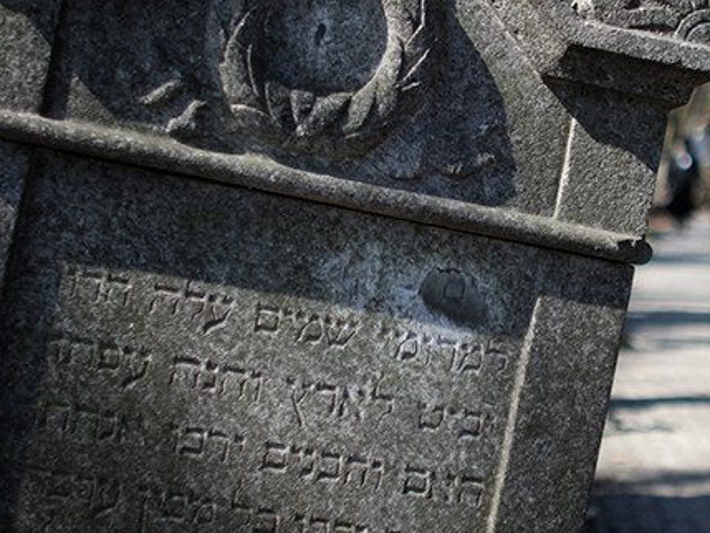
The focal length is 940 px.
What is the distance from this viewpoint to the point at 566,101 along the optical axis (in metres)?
2.37

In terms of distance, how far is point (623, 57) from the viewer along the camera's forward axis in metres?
2.26

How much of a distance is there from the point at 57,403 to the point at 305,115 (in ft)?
3.20

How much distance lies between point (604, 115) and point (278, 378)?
1.09 meters

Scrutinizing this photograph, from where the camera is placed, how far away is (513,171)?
240 centimetres

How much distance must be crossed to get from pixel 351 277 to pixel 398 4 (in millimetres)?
710

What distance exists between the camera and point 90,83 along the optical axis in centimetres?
240

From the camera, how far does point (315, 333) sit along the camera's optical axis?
2.49 metres

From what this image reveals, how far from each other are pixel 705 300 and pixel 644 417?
6361 mm

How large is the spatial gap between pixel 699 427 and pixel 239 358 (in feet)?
15.7

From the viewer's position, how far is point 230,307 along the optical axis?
249cm

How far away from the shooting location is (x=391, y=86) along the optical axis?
2341 mm

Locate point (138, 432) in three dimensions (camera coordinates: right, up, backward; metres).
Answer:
(-0.55, -0.43, -2.52)

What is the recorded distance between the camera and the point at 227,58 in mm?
2356

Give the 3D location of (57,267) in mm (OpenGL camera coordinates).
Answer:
(-748, 1, -2489)

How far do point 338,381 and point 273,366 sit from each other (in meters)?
0.17

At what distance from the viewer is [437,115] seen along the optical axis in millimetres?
2407

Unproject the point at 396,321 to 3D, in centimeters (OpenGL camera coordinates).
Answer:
(11, -14, -248)
